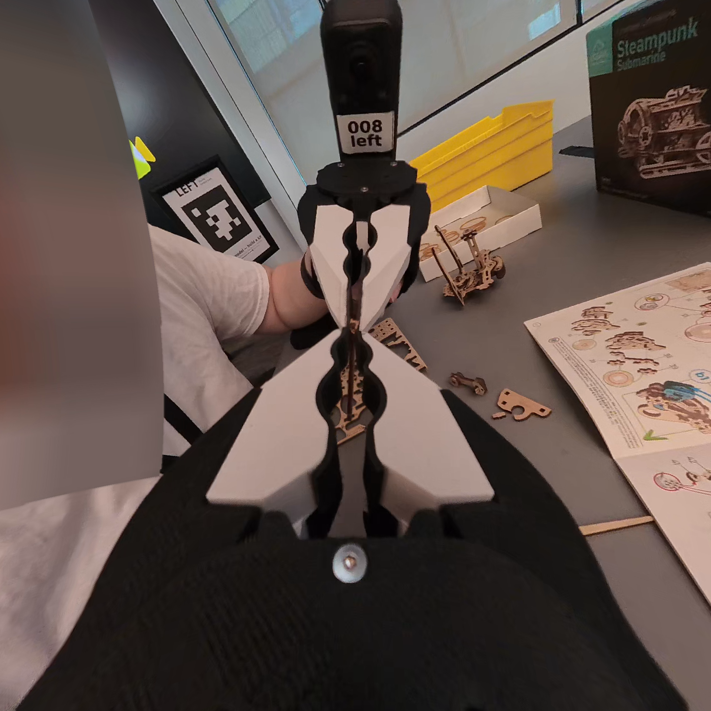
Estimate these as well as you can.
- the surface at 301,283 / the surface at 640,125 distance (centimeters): 40.4
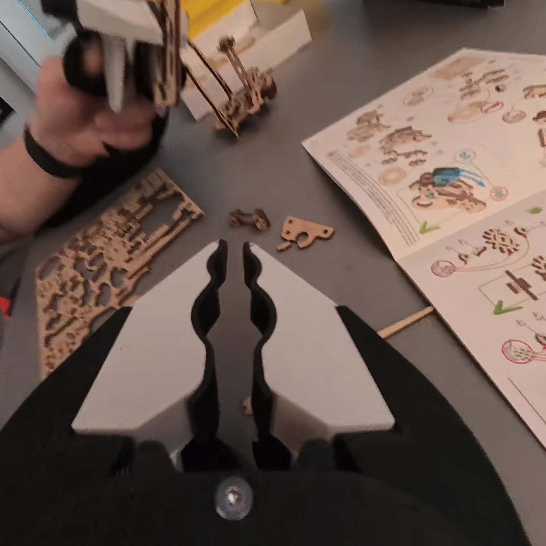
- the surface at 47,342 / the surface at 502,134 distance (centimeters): 35.6
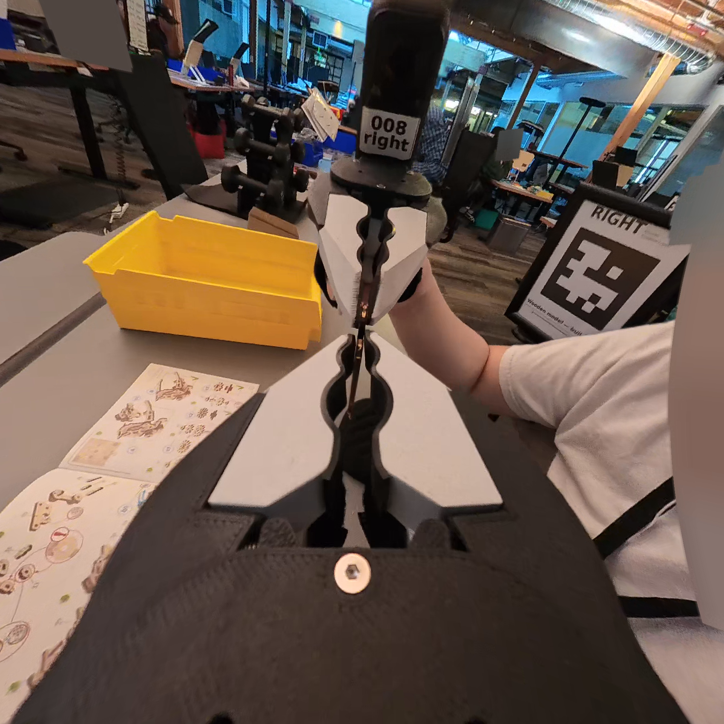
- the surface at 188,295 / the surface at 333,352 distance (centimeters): 37.0
